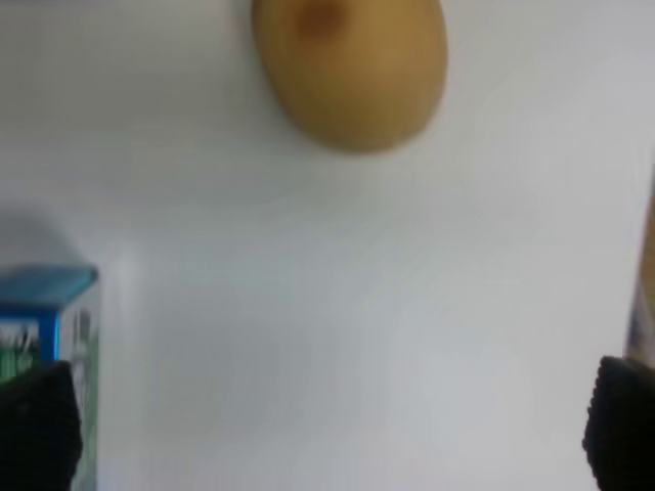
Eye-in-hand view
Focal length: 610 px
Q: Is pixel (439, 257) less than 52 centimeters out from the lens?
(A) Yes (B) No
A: (A) Yes
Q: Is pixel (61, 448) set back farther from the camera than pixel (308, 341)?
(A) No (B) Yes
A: (A) No
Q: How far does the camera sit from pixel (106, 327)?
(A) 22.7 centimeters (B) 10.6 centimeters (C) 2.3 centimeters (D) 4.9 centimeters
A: (A) 22.7 centimeters
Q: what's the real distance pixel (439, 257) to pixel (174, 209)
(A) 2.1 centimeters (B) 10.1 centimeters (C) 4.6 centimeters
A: (B) 10.1 centimeters
